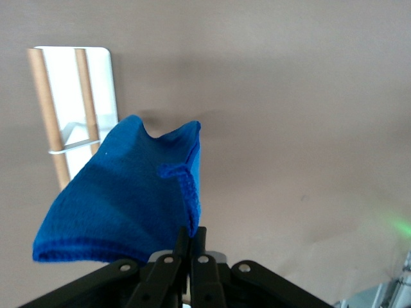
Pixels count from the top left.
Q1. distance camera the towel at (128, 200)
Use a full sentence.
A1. The image puts the towel at (128, 200) at a depth of 0.170m.

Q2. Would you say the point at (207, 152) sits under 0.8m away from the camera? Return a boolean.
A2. True

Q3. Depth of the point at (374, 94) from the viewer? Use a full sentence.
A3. The distance from the camera to the point at (374, 94) comes out to 0.615m.

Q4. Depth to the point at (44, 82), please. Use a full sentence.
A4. From the look of it, the point at (44, 82) is 0.279m from the camera.

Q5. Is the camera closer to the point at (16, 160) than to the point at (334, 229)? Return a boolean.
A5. True

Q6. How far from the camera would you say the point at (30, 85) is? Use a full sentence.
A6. The z-distance from the camera to the point at (30, 85) is 0.387m.

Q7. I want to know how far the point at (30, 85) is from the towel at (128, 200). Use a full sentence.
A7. The vector from the point at (30, 85) to the towel at (128, 200) has a length of 0.342m.

